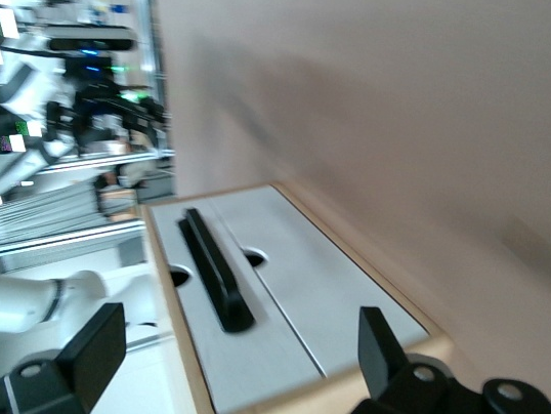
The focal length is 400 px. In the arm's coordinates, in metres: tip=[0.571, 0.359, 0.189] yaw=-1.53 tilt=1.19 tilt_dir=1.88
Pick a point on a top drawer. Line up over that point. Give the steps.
Top drawer: at (203, 331)
Going straight down, the gripper lands at: (538, 224)
Error right in the image ≈ -0.129 m
Error up in the image ≈ -0.124 m
Image right, in the arm's axes = (cos(yaw), sin(yaw)) = (cos(-1.53), sin(-1.53)) = (0.041, -0.999)
Image up, in the arm's axes = (-sin(yaw), cos(yaw)) = (0.999, 0.041)
Move = error right · image right + error up · image up = -0.129 · (0.041, -0.999) + (-0.124) · (0.999, 0.041) = (-0.129, 0.124) m
Goal = tip + move = (0.571, 0.359) + (-0.129, 0.124) = (0.442, 0.483) m
Distance to move = √((-0.129)² + 0.124²) = 0.179 m
Lined up to begin with (within 0.02 m)? 0.179 ≥ 0.02, so no
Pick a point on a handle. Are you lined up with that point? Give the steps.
Handle: at (213, 272)
Going straight down, the gripper lands at: (538, 224)
Error right in the image ≈ -0.187 m
Error up in the image ≈ -0.110 m
Image right, in the arm's axes = (cos(yaw), sin(yaw)) = (cos(-1.53), sin(-1.53)) = (0.041, -0.999)
Image up, in the arm's axes = (-sin(yaw), cos(yaw)) = (0.999, 0.041)
Move = error right · image right + error up · image up = -0.187 · (0.041, -0.999) + (-0.110) · (0.999, 0.041) = (-0.118, 0.182) m
Goal = tip + move = (0.571, 0.359) + (-0.118, 0.182) = (0.453, 0.541) m
Distance to move = √((-0.118)² + 0.182²) = 0.217 m
Lined up (within 0.02 m)? 0.217 ≥ 0.02, so no
